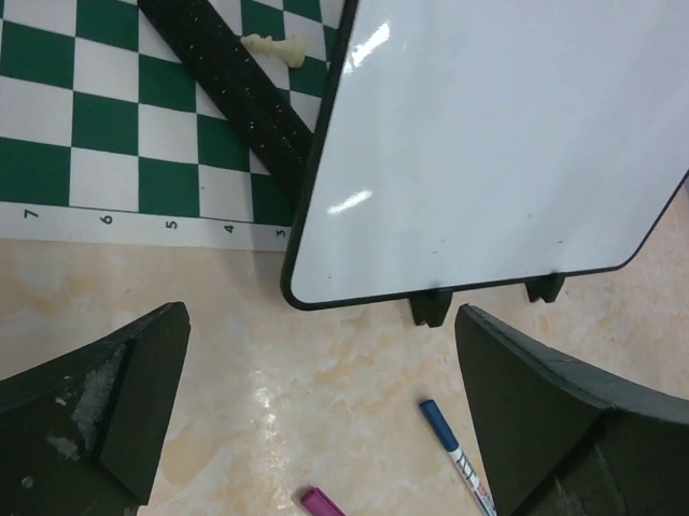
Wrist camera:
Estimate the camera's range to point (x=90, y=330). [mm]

241 millimeters

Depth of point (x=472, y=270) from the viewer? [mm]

366 millimeters

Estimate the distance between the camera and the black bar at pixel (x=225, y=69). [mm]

298 millimeters

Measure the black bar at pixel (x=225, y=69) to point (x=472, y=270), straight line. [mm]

230 millimeters

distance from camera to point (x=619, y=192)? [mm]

418 millimeters

